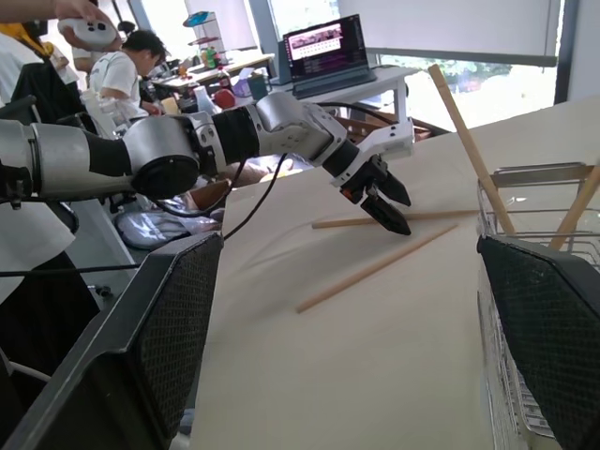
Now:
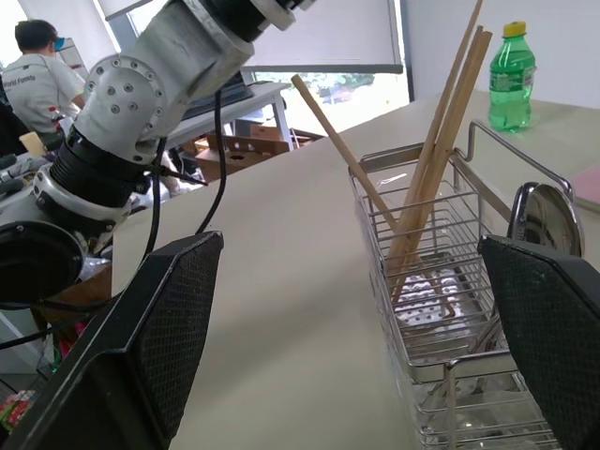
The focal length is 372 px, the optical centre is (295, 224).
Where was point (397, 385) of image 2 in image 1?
[490, 426]
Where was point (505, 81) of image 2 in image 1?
out of view
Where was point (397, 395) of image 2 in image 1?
[487, 436]
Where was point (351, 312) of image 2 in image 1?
[448, 331]
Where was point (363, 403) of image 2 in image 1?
[446, 433]
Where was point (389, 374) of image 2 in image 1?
[482, 410]
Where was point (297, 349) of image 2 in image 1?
[384, 355]
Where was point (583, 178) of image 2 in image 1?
out of view
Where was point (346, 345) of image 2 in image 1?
[437, 365]
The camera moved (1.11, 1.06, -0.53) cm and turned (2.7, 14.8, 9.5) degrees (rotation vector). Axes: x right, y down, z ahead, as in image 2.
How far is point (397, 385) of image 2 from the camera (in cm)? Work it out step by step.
Same point in image 1: (490, 426)
Lens distortion: small
With the camera's turn undone = (490, 426) rotated by (-2.7, -14.8, -9.5) degrees = (412, 402)
Parallax in y = 402 - 385 = 17 px
Pixels from centre = 402 - 224 = 178 px
Depth = (focal length × move down - pixels from centre × move ahead) / parallax = (372 × 1.06 - 178 × (-0.53)) / 17 = (394.32 - (-94.34)) / 17 = 488.66 / 17 = 28.7 cm
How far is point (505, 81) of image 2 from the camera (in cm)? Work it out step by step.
Same point in image 1: out of view, so can't triangulate
Depth ≈ 58.0 cm
